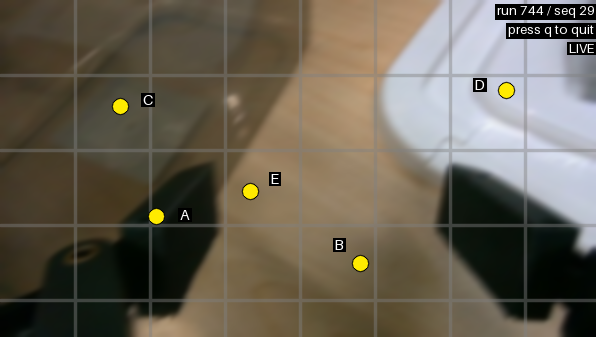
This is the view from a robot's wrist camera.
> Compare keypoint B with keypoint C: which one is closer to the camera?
keypoint B
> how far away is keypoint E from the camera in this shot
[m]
0.131 m
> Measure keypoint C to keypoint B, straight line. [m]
0.148 m
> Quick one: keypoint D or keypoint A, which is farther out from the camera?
keypoint D
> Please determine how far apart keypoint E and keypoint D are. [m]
0.118 m
